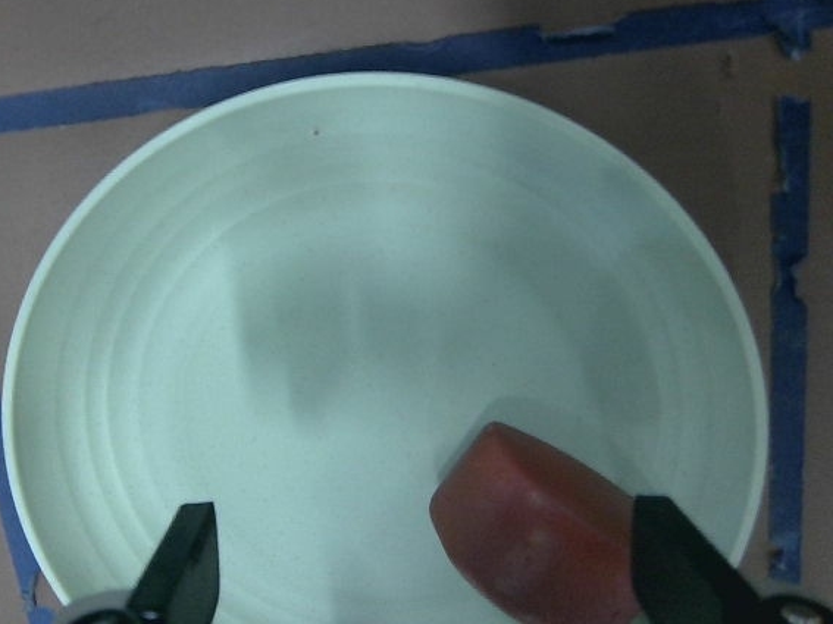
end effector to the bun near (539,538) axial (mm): 13
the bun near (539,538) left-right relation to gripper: right
